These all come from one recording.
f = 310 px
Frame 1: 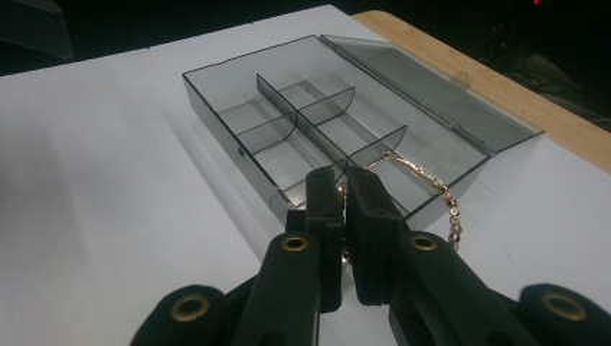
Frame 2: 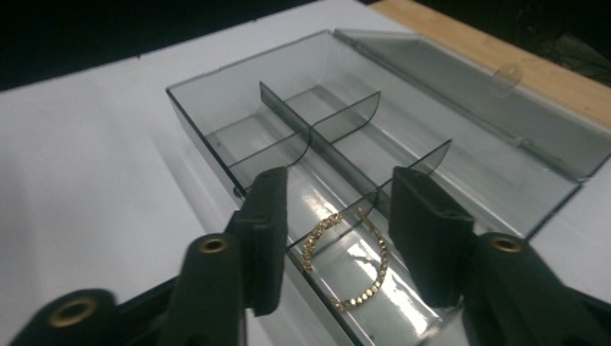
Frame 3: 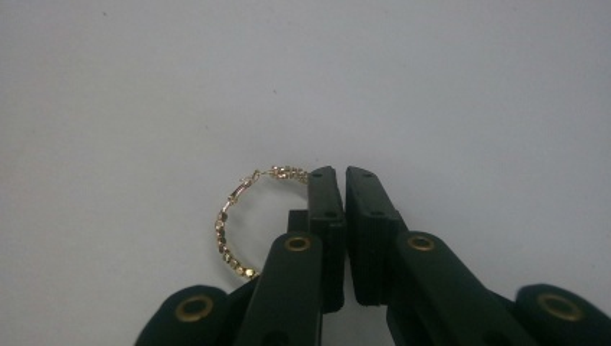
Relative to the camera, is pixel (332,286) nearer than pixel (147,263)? yep
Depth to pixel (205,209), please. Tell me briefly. Looking through the camera, pixel (205,209) is about 11.5 cm away.
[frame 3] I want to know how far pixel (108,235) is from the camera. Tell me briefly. Pixel (108,235) appears at a camera distance of 10.8 cm.
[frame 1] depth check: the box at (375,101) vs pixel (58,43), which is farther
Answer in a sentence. Comparing how far the box at (375,101) and pixel (58,43) are from the camera, the farther is the box at (375,101).
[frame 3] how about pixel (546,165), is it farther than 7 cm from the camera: yep
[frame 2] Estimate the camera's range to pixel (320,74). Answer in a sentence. From the look of it, pixel (320,74) is 26.0 cm from the camera.
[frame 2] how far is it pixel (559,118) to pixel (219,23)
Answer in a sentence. Taking depth into account, pixel (559,118) and pixel (219,23) are 33.6 cm apart.
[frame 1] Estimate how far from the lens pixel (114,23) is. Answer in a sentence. Seen from the camera, pixel (114,23) lies at a depth of 34.5 cm.
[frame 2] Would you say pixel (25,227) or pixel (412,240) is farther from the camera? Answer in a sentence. Comparing how far pixel (25,227) and pixel (412,240) are from the camera, the farther is pixel (25,227).
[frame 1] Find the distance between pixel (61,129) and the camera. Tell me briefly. The picture puts pixel (61,129) at a depth of 25.1 cm.
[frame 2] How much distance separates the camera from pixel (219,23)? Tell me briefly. In camera coordinates, pixel (219,23) has a depth of 35.0 cm.
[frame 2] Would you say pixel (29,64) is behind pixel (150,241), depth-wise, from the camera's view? yep
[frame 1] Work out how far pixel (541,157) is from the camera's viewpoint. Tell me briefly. The distance between the lens and pixel (541,157) is 26.3 cm.
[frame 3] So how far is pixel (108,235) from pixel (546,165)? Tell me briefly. The straight-line distance between pixel (108,235) and pixel (546,165) is 17.6 cm.
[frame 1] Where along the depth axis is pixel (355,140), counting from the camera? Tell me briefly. The range from the camera to pixel (355,140) is 26.1 cm.
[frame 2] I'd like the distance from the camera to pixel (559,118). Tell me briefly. Measured from the camera, pixel (559,118) is 23.6 cm away.
